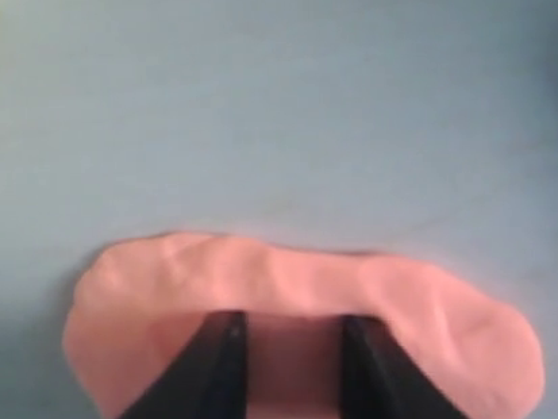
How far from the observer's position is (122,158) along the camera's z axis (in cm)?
11.9

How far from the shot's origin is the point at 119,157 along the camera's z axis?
11.9cm

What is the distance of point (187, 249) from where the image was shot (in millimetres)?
120

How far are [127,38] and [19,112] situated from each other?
2.5 cm

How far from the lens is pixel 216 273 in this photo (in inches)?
4.59

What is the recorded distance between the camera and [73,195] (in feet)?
0.404

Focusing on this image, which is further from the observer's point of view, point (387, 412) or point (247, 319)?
point (247, 319)

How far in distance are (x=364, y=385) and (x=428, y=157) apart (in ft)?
0.126

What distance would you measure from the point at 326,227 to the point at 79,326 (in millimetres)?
49

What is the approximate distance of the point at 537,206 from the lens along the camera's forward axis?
0.111 m

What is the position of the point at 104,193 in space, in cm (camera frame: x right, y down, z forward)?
(-3.2, -0.3, 12.2)

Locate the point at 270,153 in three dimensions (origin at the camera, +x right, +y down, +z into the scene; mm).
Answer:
(-1, -10, 114)

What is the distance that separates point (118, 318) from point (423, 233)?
0.057 meters

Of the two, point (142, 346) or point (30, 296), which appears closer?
point (142, 346)

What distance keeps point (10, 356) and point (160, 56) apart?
73mm

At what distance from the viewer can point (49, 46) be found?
112 millimetres

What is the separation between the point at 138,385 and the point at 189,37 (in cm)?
5.5

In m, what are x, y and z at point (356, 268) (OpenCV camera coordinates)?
(0.013, 0.010, 0.115)

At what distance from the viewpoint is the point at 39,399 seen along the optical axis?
145 mm

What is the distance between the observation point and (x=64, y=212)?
125 mm

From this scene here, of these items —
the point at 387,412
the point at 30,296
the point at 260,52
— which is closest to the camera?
the point at 387,412

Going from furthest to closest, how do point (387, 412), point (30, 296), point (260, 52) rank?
point (30, 296) → point (260, 52) → point (387, 412)

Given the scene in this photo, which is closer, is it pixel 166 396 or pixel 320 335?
pixel 166 396
